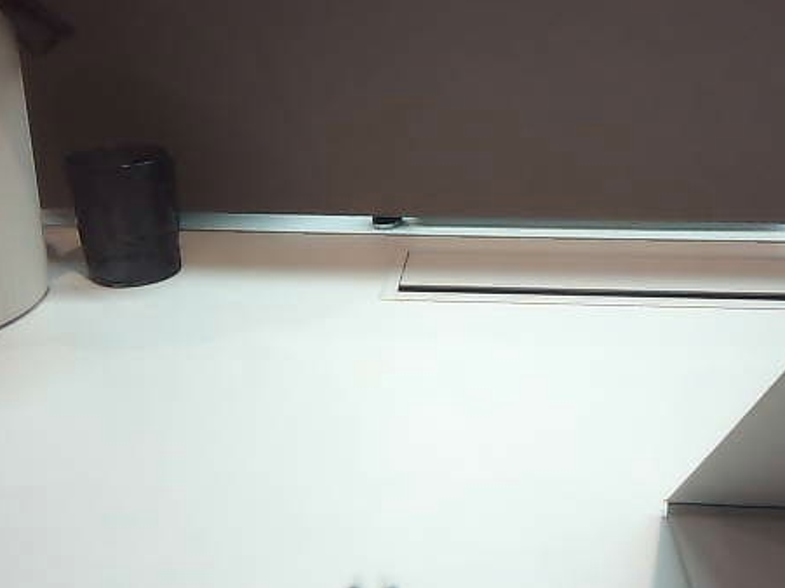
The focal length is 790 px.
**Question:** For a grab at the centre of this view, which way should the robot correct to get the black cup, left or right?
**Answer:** left

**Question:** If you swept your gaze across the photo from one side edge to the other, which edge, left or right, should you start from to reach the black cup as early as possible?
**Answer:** left

